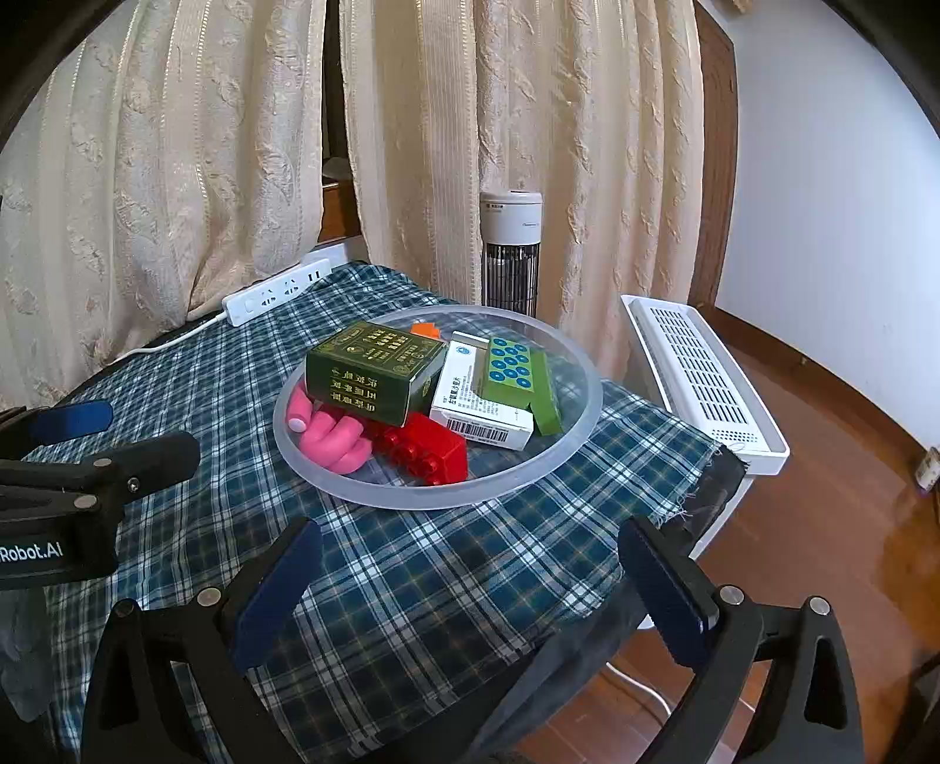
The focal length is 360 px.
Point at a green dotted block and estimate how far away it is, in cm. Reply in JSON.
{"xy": [507, 375], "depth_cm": 22.7}
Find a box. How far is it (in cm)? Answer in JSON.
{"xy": [373, 369], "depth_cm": 18.5}
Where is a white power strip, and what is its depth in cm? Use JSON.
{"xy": [249, 303], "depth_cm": 44.1}
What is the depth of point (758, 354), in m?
1.794
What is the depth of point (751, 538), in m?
0.944
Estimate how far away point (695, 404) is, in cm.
46.5
